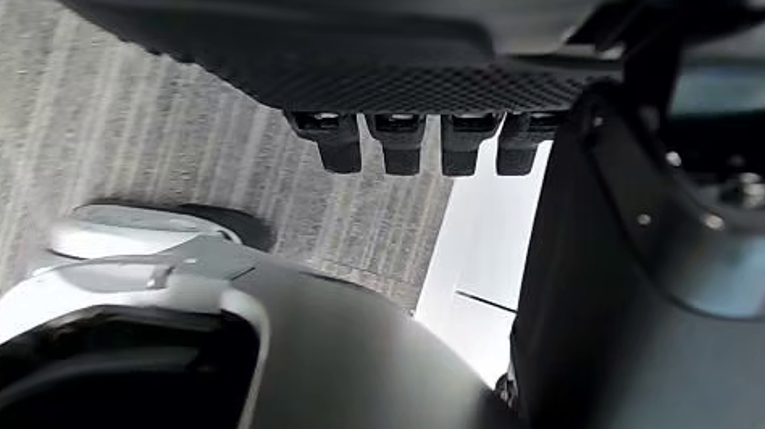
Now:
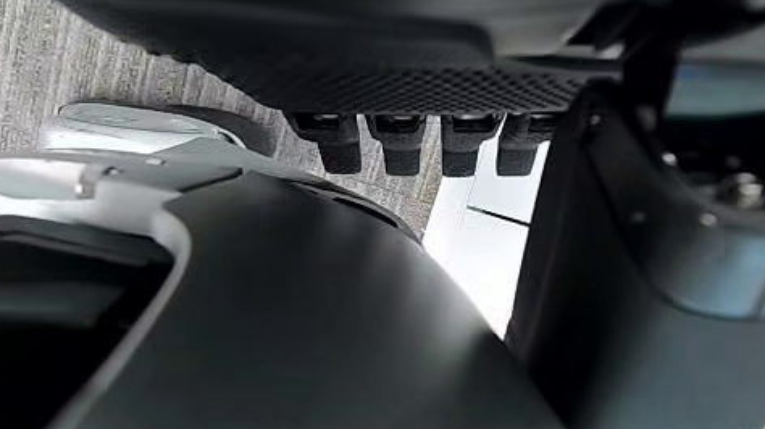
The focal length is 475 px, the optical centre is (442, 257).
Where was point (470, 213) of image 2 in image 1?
[459, 297]
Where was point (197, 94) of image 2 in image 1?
[206, 192]
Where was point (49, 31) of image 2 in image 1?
[72, 139]
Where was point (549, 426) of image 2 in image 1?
on the gripper
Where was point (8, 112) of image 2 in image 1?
[26, 211]
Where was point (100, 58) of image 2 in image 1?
[119, 163]
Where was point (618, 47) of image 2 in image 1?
on the gripper
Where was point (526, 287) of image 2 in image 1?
on the gripper
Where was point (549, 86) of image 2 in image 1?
on the gripper
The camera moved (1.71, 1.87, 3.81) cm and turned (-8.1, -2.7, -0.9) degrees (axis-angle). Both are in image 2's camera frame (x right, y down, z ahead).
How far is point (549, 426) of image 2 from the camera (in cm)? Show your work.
Same point in image 1: it moves with the camera, so can't triangulate
Depth ≈ 6.1 cm
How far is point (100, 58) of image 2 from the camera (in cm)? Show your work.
Same point in image 1: (119, 163)
Lens distortion: small
Without the rotation = (119, 163) rotated by (8.1, 2.7, 0.9) degrees = (141, 90)
Shift in x = 141 - 100 = 41 px
Pixels from centre = 141 - 442 = -301 px
Depth = (focal length × move right - pixels from centre × move ahead) / shift = (475 × 1.71 - (-301) × 3.81) / 41 = (812.25 - (-1146.81)) / 41 = 1959.06 / 41 = 47.8 cm
